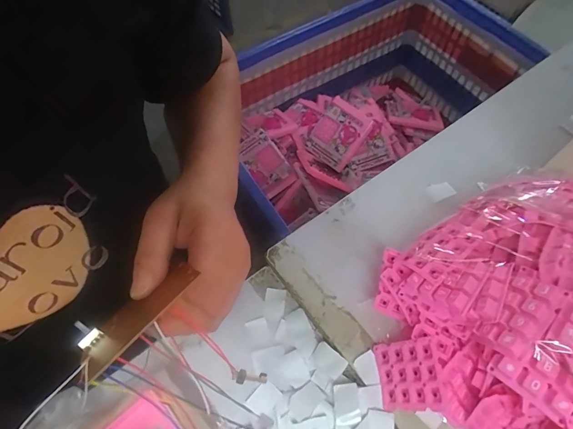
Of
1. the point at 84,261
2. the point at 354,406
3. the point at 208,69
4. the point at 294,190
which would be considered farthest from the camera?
the point at 294,190

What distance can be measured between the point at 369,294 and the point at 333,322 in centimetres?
4.4

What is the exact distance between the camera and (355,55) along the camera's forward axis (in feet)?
3.47

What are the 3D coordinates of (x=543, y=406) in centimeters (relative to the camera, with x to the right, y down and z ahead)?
(16.1, 12.0, 22.4)

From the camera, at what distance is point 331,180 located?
88.4 cm

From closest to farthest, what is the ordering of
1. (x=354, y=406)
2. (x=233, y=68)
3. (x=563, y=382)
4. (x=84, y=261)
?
(x=563, y=382) < (x=84, y=261) < (x=354, y=406) < (x=233, y=68)

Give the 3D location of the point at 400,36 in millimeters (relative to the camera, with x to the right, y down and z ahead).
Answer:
(344, -535, 1077)

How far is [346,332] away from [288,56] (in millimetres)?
812

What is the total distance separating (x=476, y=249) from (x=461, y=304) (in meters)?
0.05

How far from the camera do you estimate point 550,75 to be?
0.48 metres

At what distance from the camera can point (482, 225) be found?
0.30 meters

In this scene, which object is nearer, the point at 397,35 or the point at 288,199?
the point at 288,199

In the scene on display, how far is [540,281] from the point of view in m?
0.25

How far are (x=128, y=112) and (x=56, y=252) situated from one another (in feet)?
0.37

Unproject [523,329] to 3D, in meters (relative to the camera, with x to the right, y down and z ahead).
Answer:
(0.155, 0.075, 0.234)

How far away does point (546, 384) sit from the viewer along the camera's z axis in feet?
0.76

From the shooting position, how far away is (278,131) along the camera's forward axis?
0.99 m

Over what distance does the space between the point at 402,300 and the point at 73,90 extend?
0.29 m

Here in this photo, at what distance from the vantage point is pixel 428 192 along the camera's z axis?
1.339ft

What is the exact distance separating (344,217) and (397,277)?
3.72 inches

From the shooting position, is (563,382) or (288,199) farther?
(288,199)

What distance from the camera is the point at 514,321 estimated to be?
240 mm

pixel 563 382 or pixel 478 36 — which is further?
pixel 478 36
